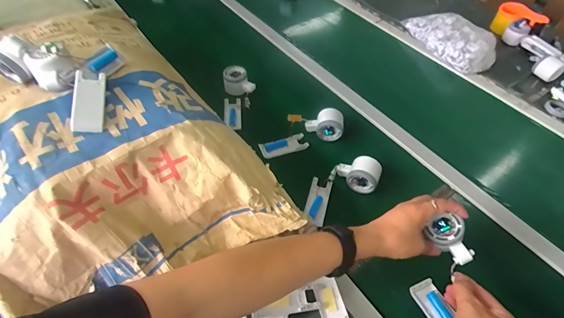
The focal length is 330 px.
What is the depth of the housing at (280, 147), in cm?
72.5
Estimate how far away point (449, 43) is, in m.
0.94
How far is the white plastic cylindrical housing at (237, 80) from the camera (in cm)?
82.9
